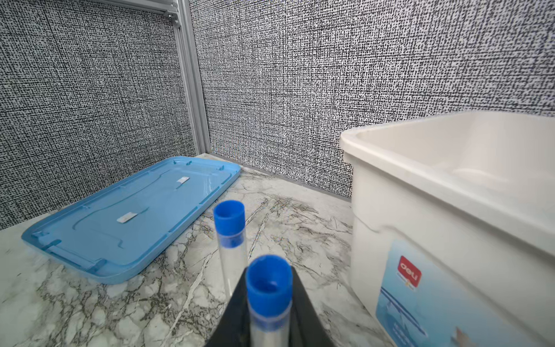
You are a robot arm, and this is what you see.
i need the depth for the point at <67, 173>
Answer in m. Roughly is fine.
0.45 m.
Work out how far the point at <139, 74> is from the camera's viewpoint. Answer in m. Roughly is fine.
0.52 m.
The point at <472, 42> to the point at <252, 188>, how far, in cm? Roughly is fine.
41 cm.
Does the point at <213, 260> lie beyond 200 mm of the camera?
Yes.
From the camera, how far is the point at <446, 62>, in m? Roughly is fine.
0.28 m.
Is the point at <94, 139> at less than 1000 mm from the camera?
Yes.
